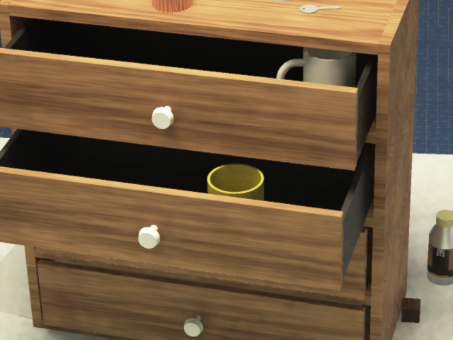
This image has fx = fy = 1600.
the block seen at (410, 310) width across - 0.03m.
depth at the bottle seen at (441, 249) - 2.43m.
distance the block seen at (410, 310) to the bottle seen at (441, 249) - 0.12m.
